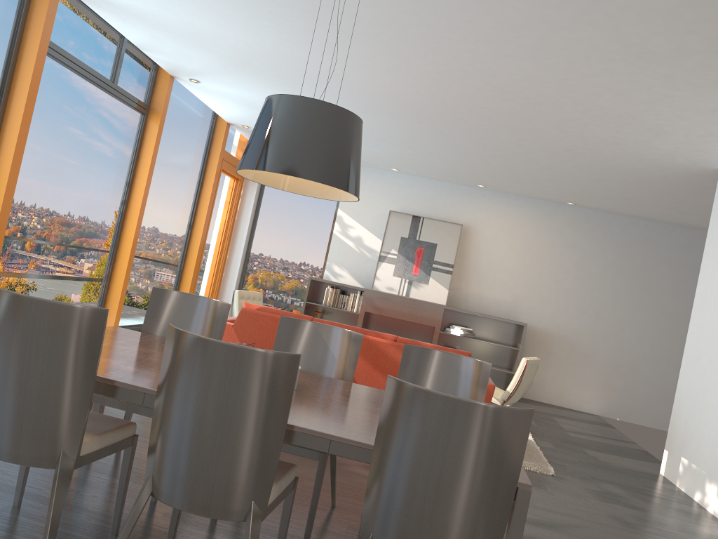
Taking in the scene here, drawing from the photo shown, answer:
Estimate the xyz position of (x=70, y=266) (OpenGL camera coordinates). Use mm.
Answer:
(-2999, -24, -6463)

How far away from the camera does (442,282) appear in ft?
32.2

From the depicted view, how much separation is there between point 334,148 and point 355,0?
2.19 metres

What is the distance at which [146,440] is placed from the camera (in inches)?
152

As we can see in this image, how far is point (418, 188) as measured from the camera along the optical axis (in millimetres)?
10252

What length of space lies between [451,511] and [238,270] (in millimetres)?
8870

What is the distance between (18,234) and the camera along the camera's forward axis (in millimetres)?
5590

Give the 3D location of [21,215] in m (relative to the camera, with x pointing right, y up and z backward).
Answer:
(-3.03, 0.43, -5.58)

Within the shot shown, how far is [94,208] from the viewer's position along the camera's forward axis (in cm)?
667

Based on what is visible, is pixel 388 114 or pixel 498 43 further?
pixel 388 114

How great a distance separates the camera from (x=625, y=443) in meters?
7.62

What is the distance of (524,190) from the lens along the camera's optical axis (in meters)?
9.54

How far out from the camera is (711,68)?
419cm

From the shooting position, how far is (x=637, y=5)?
3608 mm

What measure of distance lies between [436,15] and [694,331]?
4.12 m

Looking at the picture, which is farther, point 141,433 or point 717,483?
point 717,483

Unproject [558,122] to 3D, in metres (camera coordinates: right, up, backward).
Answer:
(1.92, 1.36, -5.99)

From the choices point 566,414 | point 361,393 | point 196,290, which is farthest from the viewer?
point 196,290

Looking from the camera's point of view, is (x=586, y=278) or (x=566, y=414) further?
(x=586, y=278)

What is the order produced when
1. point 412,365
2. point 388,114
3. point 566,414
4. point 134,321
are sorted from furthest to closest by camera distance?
point 566,414, point 134,321, point 388,114, point 412,365

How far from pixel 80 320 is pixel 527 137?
5.58 metres

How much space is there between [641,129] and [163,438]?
204 inches

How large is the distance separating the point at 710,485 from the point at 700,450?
1.26 feet
